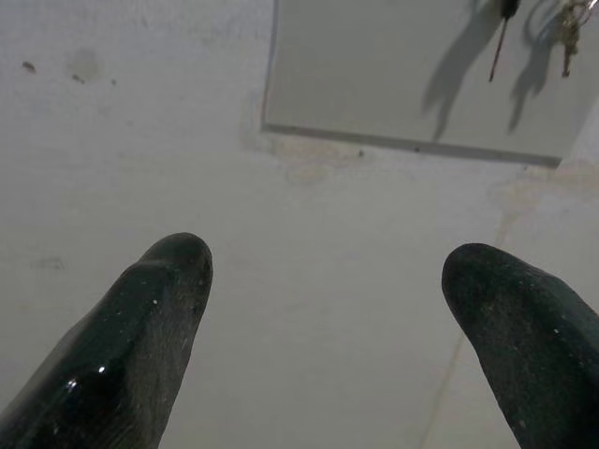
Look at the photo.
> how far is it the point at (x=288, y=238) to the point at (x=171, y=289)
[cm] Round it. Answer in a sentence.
From the point at (x=288, y=238) to the point at (x=171, y=289) it is 28 cm.
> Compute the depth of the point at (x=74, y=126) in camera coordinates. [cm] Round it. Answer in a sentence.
From where the picture was taken, the point at (x=74, y=126) is about 29 cm away.
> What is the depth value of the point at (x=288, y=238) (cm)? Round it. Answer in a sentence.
The point at (x=288, y=238) sits 36 cm from the camera.
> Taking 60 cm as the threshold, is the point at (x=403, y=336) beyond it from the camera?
No.
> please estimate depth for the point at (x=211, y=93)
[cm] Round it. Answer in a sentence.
Relative to the camera, the point at (x=211, y=93) sits at a depth of 29 cm.
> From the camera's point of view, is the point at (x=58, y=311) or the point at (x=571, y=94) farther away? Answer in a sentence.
Between the point at (x=571, y=94) and the point at (x=58, y=311), the one lying at greater depth is the point at (x=58, y=311).
